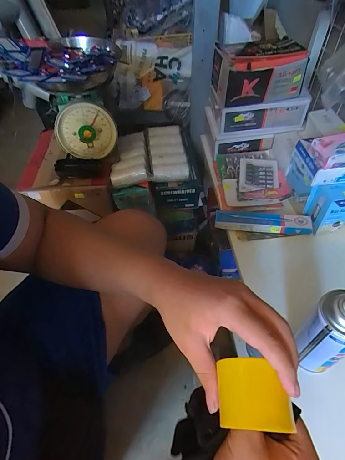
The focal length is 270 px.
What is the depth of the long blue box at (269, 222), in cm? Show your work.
Edge pixels: (214, 218), (312, 226)
True span ≈ 22.3 cm
Apparent span = sqrt((312 - 214)^2 + (226 - 218)^2) = 98 px
Distance from the camera = focal length * true span / apparent span = 270 * 22.3 / 98 = 61.4 cm
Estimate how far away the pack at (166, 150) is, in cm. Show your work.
Edge pixels: (168, 126), (168, 181)
True span ≈ 15.6 cm
Apparent span = 181 - 126 = 55 px
Distance from the camera = focal length * true span / apparent span = 270 * 15.6 / 55 = 76.6 cm
